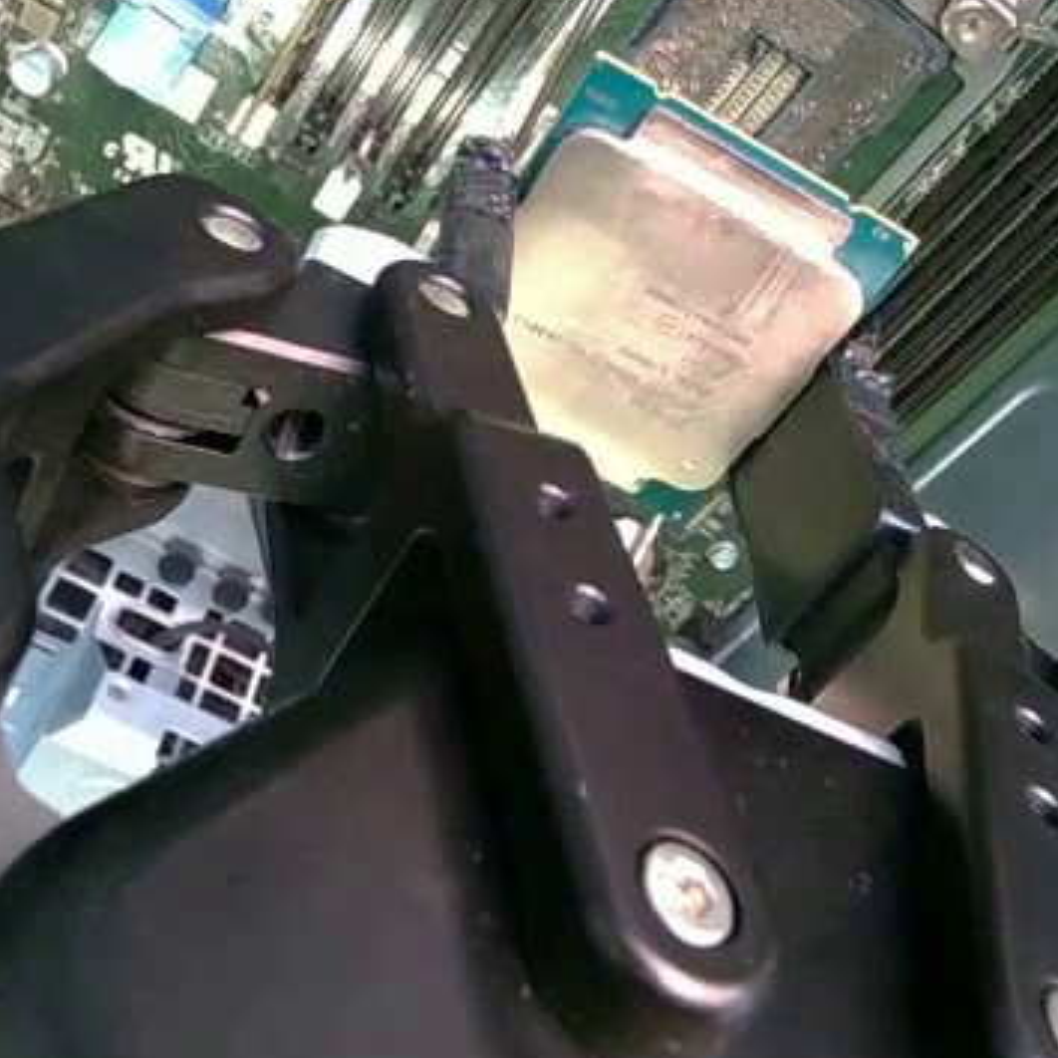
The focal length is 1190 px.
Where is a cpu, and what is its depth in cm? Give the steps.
Location: (688, 300)
Endpoints: (517, 205), (803, 384)
Apparent span = √((803 - 517)² + (384 - 205)²) = 337 px
Physical span ≈ 4.2 cm
Depth = focal length · physical span / apparent span = 1190 · 4.2 / 337 = 14.8 cm
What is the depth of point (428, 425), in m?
0.09
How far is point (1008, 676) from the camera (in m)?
0.10
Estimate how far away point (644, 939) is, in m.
0.06
